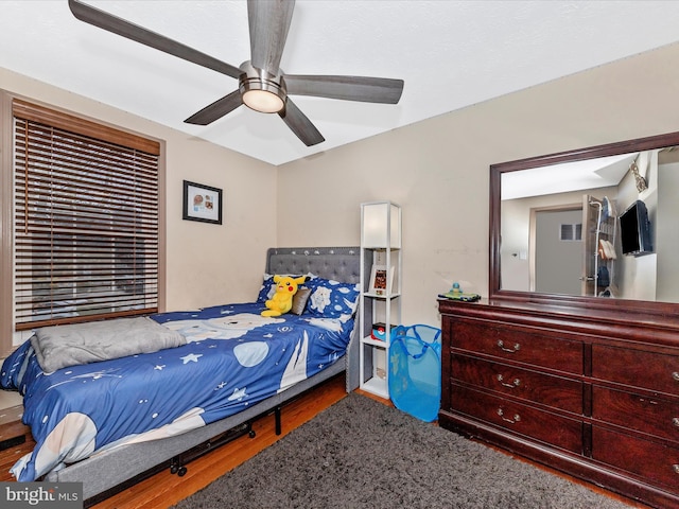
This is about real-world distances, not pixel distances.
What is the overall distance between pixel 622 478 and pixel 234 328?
2.39 meters

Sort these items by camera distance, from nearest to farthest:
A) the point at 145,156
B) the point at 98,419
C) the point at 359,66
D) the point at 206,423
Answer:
1. the point at 98,419
2. the point at 206,423
3. the point at 359,66
4. the point at 145,156

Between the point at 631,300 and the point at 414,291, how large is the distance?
141 centimetres

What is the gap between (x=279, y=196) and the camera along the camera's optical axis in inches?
150

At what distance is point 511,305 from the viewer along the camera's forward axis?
1.82m

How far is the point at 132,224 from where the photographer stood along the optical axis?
8.39 ft

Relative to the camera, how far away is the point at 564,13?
58.1 inches

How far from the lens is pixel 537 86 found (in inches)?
81.4

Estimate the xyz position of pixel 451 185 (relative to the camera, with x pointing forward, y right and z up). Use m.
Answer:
(2.45, 0.95, 0.59)

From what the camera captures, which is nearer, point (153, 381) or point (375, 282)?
point (153, 381)

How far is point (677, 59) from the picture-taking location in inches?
65.1

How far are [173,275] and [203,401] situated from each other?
162cm

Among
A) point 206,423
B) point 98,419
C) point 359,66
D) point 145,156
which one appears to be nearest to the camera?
point 98,419

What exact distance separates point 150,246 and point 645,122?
149 inches

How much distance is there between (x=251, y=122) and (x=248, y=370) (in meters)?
2.16

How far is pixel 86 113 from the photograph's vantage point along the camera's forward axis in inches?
90.4

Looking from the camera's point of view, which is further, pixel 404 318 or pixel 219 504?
pixel 404 318

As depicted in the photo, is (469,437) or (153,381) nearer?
(153,381)

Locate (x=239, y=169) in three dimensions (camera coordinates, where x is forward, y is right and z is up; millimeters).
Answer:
(3385, -1175, 1001)

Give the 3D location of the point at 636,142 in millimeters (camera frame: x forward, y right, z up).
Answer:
(1722, 1768, 667)

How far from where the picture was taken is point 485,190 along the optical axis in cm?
228

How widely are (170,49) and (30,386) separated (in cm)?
168

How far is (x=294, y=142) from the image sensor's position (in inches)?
121
